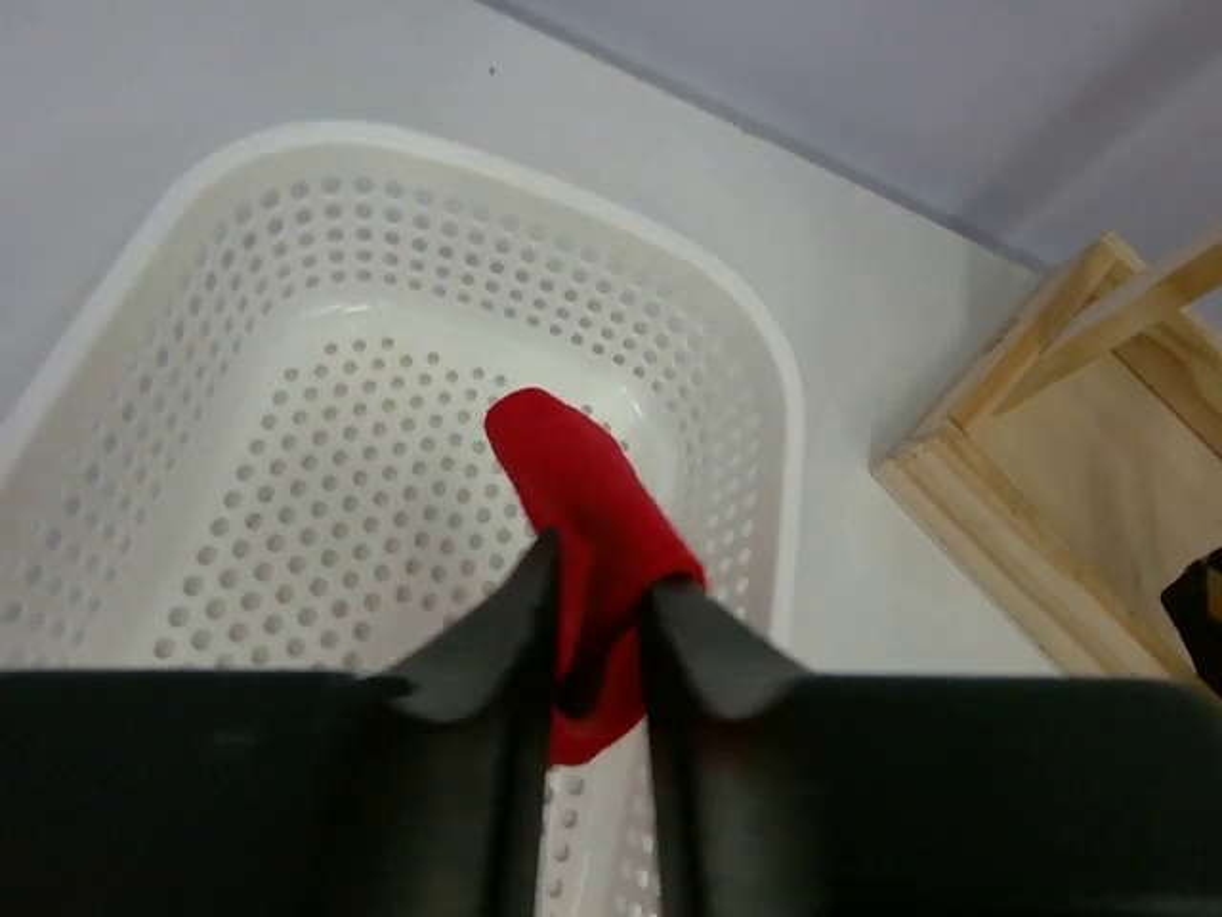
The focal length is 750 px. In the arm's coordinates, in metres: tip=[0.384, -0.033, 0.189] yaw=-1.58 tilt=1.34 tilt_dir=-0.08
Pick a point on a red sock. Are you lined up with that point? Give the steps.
Red sock: pixel (583, 505)
Going straight down, the gripper lands at: (596, 554)
Offset right in the picture ≈ -0.006 m
Offset up in the picture ≈ 0.005 m
Picture right, in the arm's axes = (cos(yaw), sin(yaw)) = (cos(-1.58), sin(-1.58)) = (-0.009, -1.000)
Picture up, in the arm's axes = (-sin(yaw), cos(yaw)) = (1.000, -0.009)
Move = offset right * picture right + offset up * picture up = -0.006 * (-0.009, -1.000) + 0.005 * (1.000, -0.009) = (0.005, 0.006) m
New position = tip + move = (0.384, -0.033) + (0.005, 0.006) = (0.389, -0.027) m
Length of the move = sqrt(0.005^2 + 0.006^2) = 0.008 m
Lined up (within 0.02 m)? 0.008 < 0.02, so yes
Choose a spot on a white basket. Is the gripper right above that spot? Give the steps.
White basket: pixel (289, 383)
Going straight down, the gripper lands at: (596, 554)
Offset right in the picture ≈ -0.088 m
Offset up in the picture ≈ 0.120 m
Picture right, in the arm's axes = (cos(yaw), sin(yaw)) = (cos(-1.58), sin(-1.58)) = (-0.009, -1.000)
Picture up, in the arm's axes = (-sin(yaw), cos(yaw)) = (1.000, -0.009)
Move = offset right * picture right + offset up * picture up = -0.088 * (-0.009, -1.000) + 0.120 * (1.000, -0.009) = (0.121, 0.087) m
New position = tip + move = (0.384, -0.033) + (0.121, 0.087) = (0.505, 0.054) m
Length of the move = sqrt(0.121^2 + 0.087^2) = 0.149 m
Lined up (within 0.02 m)? 0.149 >= 0.02, so no
